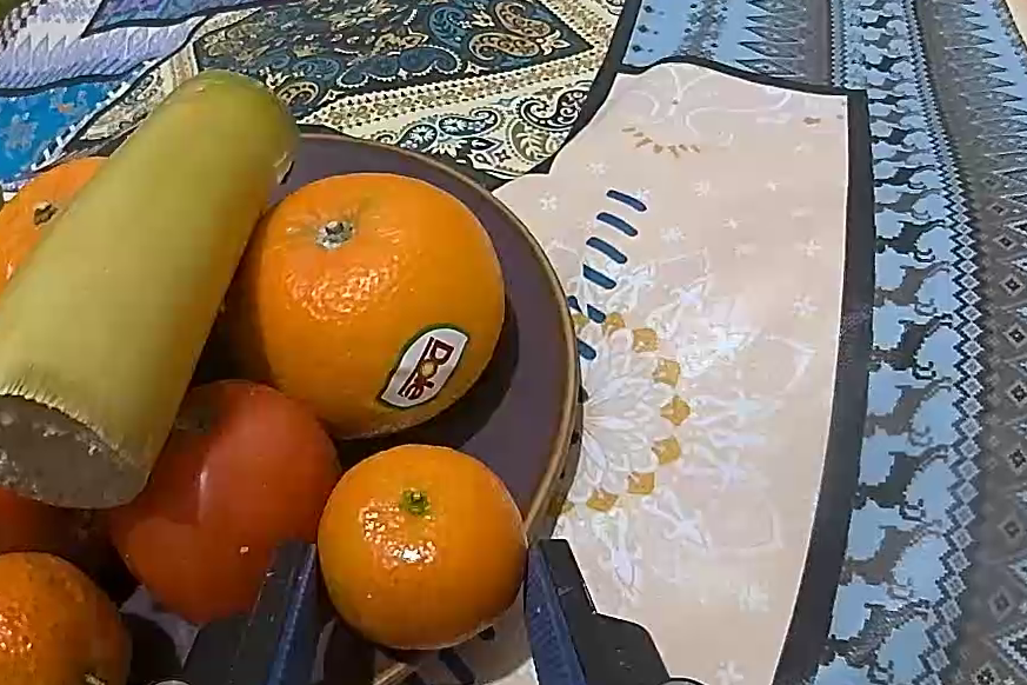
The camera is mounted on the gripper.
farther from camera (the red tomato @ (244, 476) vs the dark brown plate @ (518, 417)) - The dark brown plate.
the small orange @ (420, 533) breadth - 1.3 inches.
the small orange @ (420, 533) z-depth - 4.3 inches.
